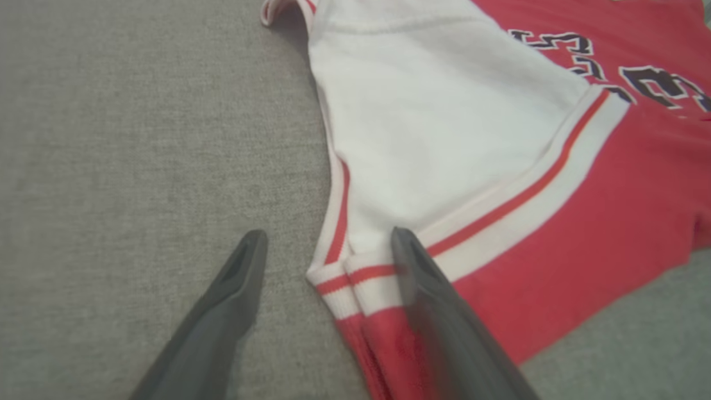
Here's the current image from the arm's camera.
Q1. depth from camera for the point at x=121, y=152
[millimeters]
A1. 99 mm.

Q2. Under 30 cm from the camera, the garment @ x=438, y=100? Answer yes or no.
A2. Yes.

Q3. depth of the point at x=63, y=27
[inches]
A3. 5 in.

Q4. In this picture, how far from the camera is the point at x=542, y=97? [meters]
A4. 0.14 m.

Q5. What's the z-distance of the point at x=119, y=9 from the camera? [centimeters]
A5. 14 cm.

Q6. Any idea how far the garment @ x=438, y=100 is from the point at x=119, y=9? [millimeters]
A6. 154 mm.

